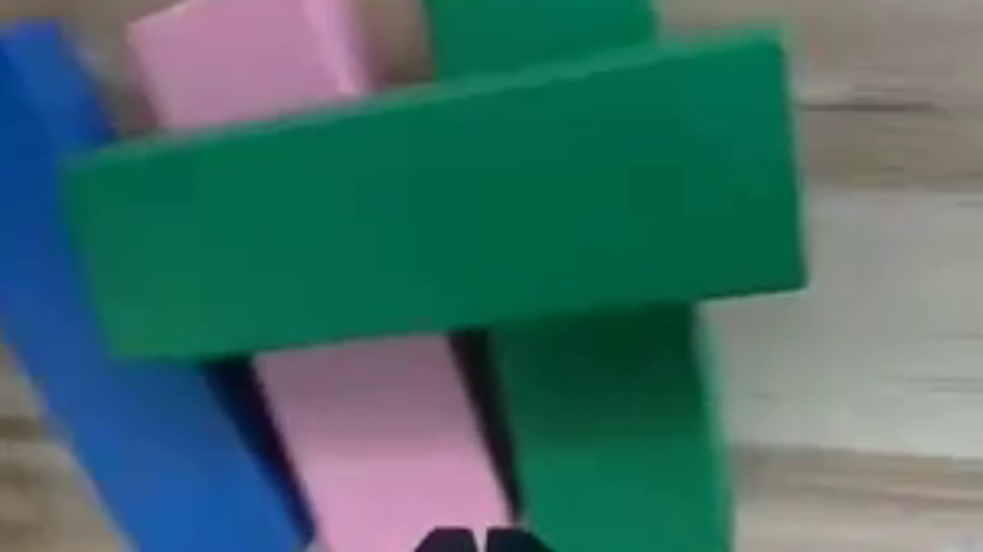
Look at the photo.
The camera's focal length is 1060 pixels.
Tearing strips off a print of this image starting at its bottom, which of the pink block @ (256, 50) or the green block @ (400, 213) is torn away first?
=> the green block
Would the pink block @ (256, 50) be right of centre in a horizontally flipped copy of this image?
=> yes
